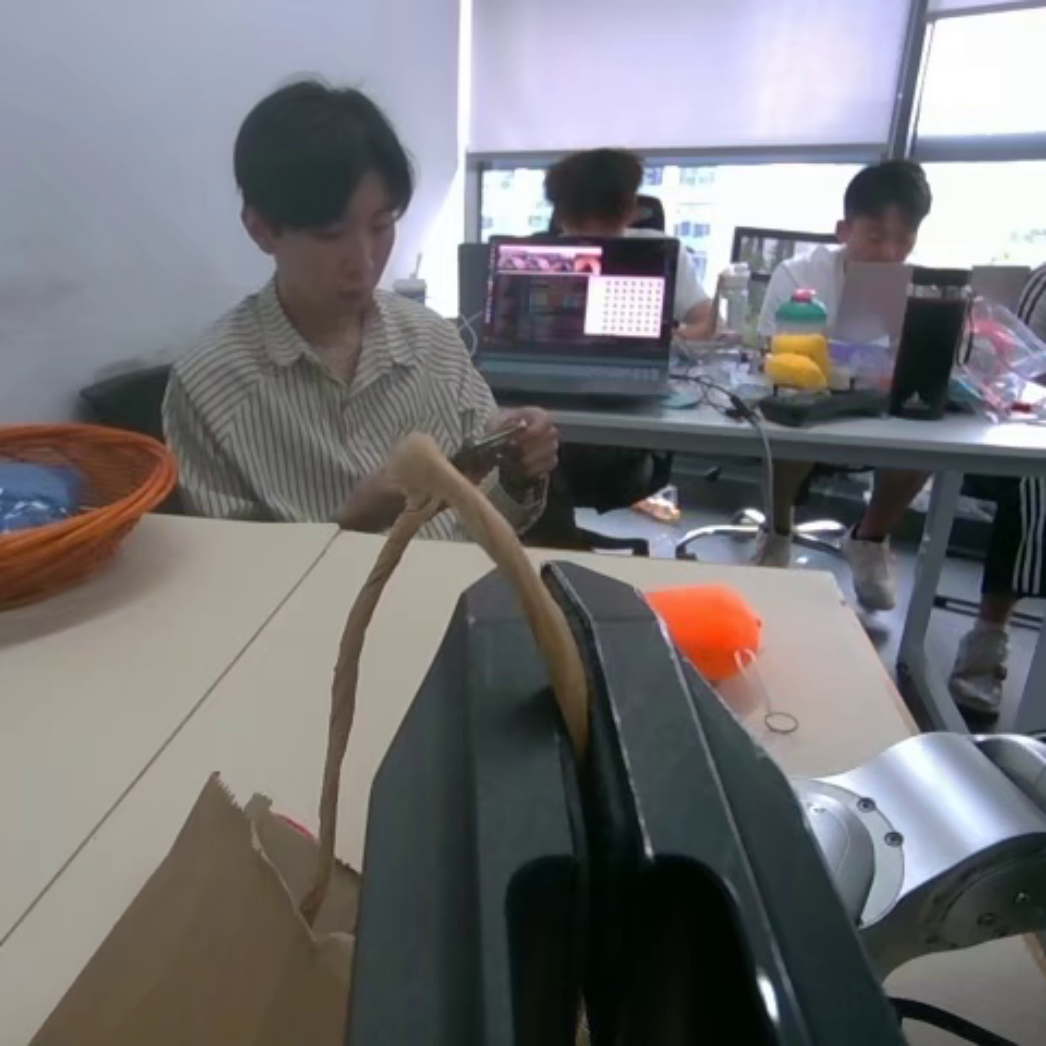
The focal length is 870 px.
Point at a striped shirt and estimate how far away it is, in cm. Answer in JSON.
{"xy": [275, 441], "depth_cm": 93.8}
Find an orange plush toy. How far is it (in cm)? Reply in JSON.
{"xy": [711, 622], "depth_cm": 54.9}
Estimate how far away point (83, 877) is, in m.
0.389
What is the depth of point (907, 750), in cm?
30.2
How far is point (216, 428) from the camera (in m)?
0.917
